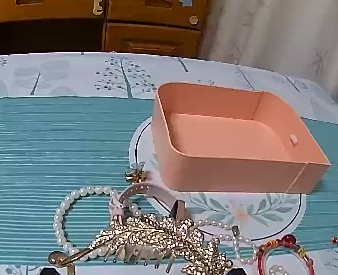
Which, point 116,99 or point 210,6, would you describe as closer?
point 116,99

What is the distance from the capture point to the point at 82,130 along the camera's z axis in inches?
12.77

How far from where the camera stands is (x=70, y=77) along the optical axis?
0.409m

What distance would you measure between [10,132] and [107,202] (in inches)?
5.64

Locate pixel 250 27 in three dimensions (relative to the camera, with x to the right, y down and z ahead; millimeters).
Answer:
(220, -299, 758)

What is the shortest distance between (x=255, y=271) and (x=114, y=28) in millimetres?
909

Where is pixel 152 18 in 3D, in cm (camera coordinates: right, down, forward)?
(-4.7, -40.3, 97.0)

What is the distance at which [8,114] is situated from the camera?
0.324m

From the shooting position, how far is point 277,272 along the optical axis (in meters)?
0.234

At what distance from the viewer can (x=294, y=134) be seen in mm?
354

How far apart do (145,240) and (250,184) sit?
7.68 inches

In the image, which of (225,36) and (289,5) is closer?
(289,5)

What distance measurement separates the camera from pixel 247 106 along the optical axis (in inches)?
15.33

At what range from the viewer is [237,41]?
85.2cm

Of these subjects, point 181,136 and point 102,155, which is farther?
point 181,136

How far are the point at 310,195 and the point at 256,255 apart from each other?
0.123 m

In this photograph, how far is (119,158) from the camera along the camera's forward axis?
301mm
